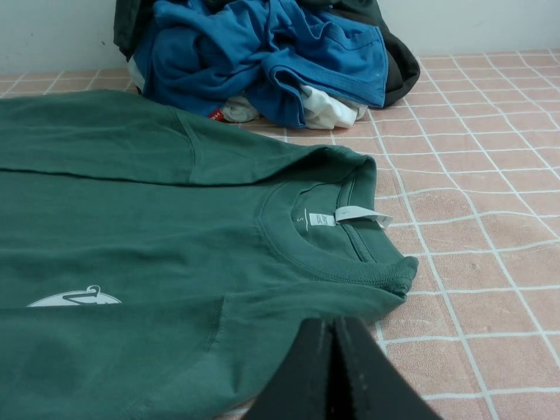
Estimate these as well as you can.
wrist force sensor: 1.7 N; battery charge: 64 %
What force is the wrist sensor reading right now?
The wrist force sensor is reading 1.7 N.
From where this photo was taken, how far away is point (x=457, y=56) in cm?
around 75.2 centimeters
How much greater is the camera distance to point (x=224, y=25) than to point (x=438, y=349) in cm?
around 21.2 centimeters
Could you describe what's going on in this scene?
A green garment is laid out on a surface of pinkish tiles with pale grout lines. Behind it sits a heap of crumpled blue, black and white fabric against a pale wall. The dark tips of a gripper poke in at the bottom edge.
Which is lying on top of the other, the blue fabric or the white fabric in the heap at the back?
The blue fabric is lying on top of the white fabric.
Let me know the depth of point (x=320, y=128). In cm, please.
around 55.5 centimeters
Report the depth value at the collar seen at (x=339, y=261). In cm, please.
around 35.7 centimeters
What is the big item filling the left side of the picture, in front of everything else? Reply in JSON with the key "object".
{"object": "green shirt"}
